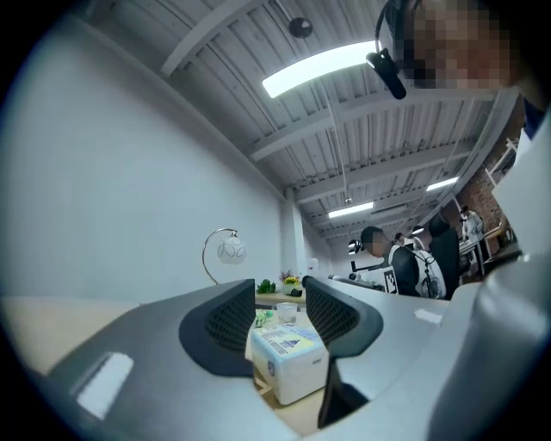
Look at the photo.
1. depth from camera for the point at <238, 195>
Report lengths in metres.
The point at <238, 195> has a depth from the camera of 1.780 m.
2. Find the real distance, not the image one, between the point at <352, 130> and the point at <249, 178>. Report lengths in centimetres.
The straight-line distance between the point at <352, 130> and the point at <249, 178> is 198.6 cm.
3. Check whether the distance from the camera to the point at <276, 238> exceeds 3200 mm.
No.
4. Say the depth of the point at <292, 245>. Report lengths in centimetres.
The point at <292, 245> has a depth from the camera of 255.7 cm.
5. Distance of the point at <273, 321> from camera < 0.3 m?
No.
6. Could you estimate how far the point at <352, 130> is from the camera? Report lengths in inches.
The z-distance from the camera to the point at <352, 130> is 71.2 in.
